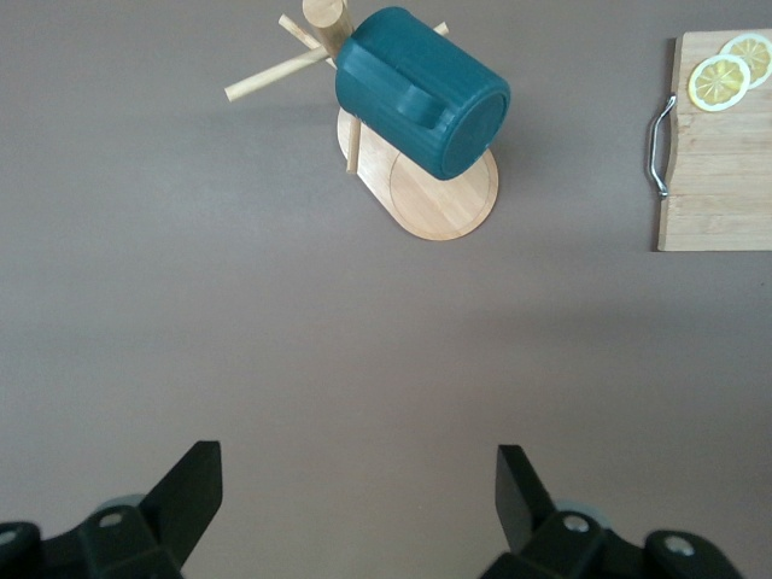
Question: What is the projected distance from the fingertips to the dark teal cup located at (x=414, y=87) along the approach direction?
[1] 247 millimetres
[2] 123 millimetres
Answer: 2

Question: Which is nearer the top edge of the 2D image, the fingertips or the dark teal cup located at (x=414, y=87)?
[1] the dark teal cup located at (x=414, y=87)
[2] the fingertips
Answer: 1

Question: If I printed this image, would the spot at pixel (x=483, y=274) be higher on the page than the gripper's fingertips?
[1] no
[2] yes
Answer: 2

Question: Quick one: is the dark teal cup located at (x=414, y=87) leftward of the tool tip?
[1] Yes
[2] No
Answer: 2

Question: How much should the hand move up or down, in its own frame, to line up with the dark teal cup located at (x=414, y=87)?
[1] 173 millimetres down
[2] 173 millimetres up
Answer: 2

